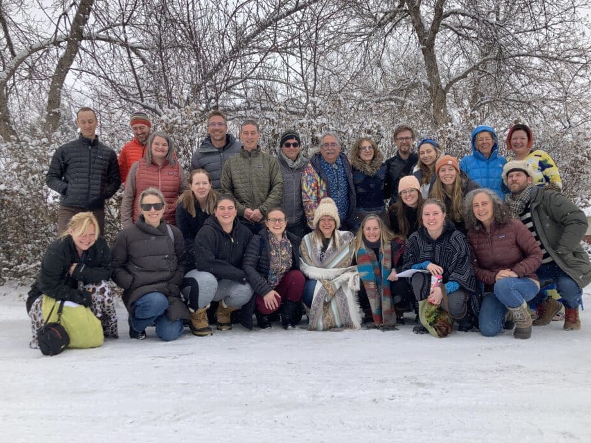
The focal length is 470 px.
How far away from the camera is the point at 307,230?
5.20 meters

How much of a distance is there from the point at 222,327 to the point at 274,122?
2.99 meters

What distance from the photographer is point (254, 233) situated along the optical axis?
16.1ft

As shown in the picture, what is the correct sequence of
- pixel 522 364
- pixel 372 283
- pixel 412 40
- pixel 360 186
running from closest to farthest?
pixel 522 364 < pixel 372 283 < pixel 360 186 < pixel 412 40

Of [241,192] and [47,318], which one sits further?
[241,192]

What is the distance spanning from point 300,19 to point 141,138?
306 cm

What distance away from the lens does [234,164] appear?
499 cm

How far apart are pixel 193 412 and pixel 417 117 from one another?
6.46m

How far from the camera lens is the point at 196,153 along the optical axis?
17.0 feet

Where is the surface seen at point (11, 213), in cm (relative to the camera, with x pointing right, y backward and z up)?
(-366, -607, 10)

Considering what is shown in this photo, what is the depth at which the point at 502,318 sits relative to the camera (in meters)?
3.98

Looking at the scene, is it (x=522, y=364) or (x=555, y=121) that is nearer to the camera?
(x=522, y=364)

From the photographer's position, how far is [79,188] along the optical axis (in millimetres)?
4895

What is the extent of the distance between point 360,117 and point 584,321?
156 inches

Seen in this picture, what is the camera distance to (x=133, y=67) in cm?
629

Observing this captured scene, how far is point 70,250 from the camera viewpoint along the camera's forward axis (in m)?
3.82

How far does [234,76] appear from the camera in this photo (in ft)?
22.0

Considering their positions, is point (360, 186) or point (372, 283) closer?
point (372, 283)

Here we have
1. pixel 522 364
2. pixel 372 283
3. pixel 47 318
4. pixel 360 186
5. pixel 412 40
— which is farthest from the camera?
pixel 412 40

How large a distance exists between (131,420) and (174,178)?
3.09 m

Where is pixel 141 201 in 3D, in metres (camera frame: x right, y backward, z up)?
(-1.37, -4.20, 0.18)

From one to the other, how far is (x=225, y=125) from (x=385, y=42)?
23.7 ft

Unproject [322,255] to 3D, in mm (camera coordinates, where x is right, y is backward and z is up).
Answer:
(260, -4568, -328)
